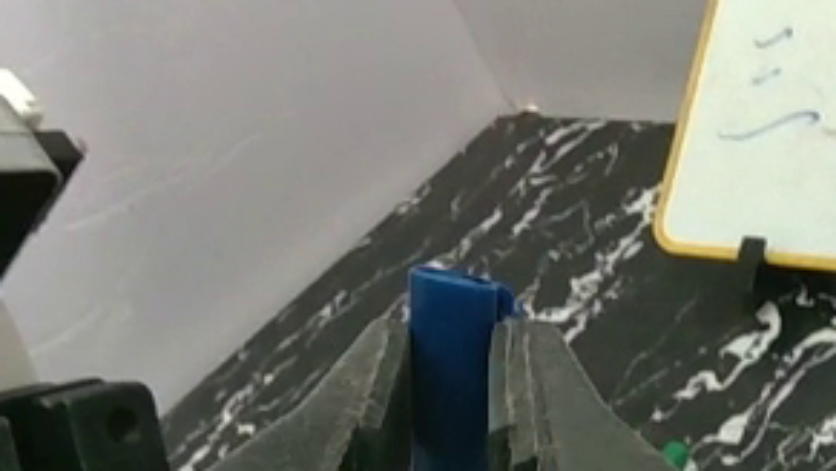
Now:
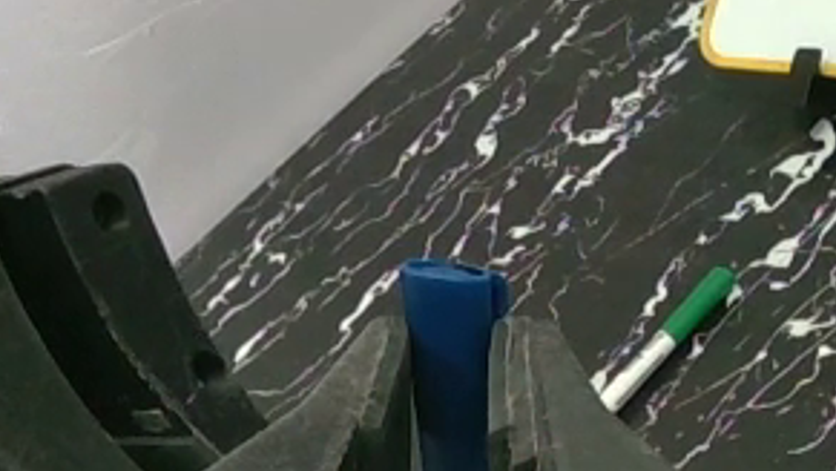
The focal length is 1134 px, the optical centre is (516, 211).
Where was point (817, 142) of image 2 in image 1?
[763, 324]
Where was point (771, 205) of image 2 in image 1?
[722, 383]
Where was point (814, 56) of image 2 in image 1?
[759, 244]
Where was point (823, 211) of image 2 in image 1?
[770, 389]
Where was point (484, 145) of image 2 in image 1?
hidden
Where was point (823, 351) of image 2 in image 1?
out of view
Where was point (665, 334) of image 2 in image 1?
out of view
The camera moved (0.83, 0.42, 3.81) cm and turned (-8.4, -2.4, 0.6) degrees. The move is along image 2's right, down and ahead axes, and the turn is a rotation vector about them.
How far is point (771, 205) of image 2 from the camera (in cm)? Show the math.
Same point in image 1: (722, 383)
Lens distortion: small
With the camera's turn undone = (722, 383) rotated by (8.4, 2.4, -0.6) degrees = (770, 214)
Disparity in y = 214 - 205 = 9 px, too small to triangulate
Depth by eye ≈ 54.2 cm
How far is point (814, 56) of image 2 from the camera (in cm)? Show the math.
Same point in image 1: (759, 244)
Lens distortion: small
With the camera's turn undone = (759, 244) rotated by (8.4, 2.4, -0.6) degrees = (811, 74)
Disparity in y = 74 - 56 = 18 px
Pixels from centre = 74 - 211 = -137 px
Depth = (focal length * move down - pixels from centre * move ahead) / disparity = (1134 * 0.42 - (-137) * 3.81) / 18 = (476.28 - (-521.97)) / 18 = 998.25 / 18 = 55.5 cm
